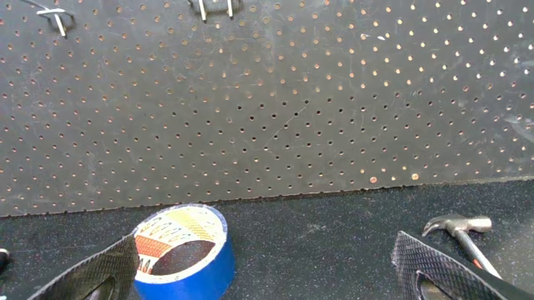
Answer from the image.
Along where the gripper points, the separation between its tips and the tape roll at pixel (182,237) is 14 centimetres.
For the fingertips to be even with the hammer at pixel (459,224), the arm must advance 13 centimetres.
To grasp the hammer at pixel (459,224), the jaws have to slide right.
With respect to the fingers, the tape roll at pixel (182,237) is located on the left.
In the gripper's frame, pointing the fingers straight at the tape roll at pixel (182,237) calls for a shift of 9 centimetres to the left and 15 centimetres down.
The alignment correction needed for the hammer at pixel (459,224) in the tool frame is 19 centimetres to the right and 12 centimetres down.
